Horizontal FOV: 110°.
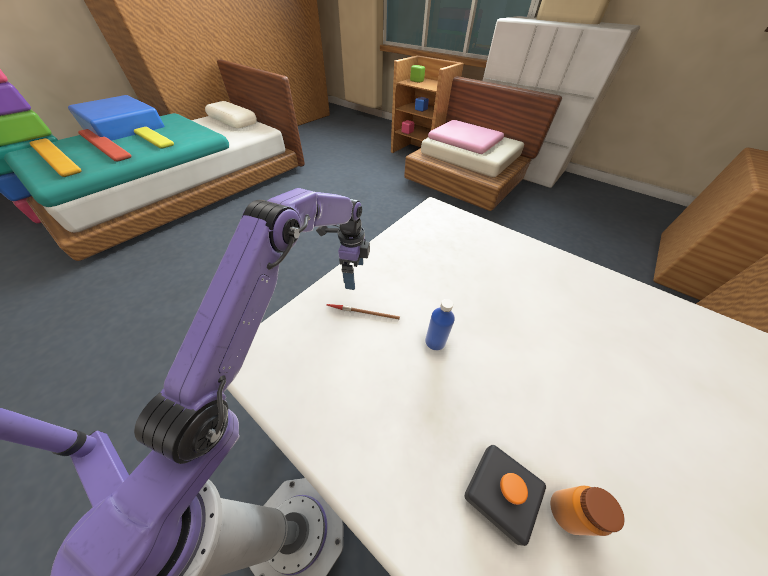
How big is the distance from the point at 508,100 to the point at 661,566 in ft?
10.775

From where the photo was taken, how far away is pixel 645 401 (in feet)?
2.496

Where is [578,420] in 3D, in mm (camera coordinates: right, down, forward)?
(518, 353, 724)

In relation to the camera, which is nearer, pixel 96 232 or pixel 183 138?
pixel 96 232

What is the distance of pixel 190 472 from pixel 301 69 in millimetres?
4855

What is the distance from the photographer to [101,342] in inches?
65.99

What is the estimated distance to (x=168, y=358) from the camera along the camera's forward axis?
5.301ft

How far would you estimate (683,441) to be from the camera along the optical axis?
0.695 meters

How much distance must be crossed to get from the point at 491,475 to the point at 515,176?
280.0 cm

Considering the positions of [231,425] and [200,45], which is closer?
[231,425]

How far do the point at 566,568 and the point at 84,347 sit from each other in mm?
2459

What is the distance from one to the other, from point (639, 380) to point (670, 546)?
389 mm

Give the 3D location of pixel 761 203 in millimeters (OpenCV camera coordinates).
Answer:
(2158, -483, 1553)

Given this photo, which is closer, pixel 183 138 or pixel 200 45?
pixel 183 138

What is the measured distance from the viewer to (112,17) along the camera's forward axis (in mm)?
2490

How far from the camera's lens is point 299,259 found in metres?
2.206

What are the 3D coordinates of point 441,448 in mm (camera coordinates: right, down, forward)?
(143, 398, 674)

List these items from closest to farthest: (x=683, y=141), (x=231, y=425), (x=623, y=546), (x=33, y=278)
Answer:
1. (x=231, y=425)
2. (x=623, y=546)
3. (x=33, y=278)
4. (x=683, y=141)

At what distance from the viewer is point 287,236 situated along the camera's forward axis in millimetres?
400

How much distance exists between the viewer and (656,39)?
94.68 inches

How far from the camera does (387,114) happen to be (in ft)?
14.528

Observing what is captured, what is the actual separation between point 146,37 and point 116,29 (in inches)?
12.89

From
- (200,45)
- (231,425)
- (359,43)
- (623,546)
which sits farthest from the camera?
(359,43)
